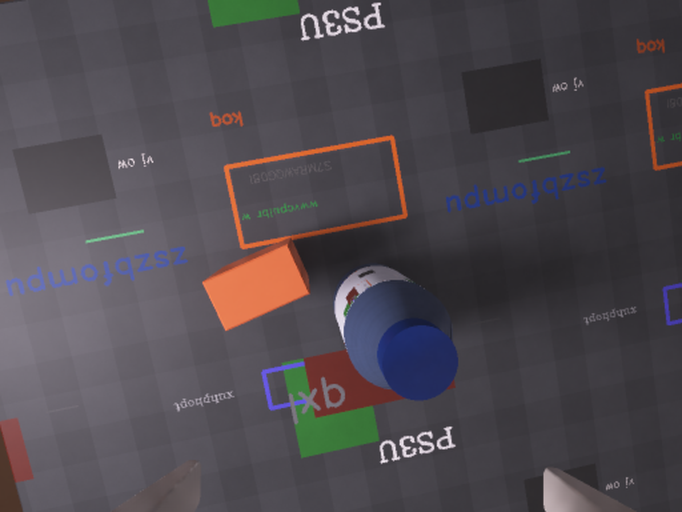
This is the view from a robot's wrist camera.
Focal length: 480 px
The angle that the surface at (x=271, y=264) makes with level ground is 0°.
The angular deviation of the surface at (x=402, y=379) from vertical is 90°.
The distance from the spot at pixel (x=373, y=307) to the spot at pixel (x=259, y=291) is 6.0 centimeters.
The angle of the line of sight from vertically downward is 7°.
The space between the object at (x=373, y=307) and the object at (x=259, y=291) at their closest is 2.0 centimeters.
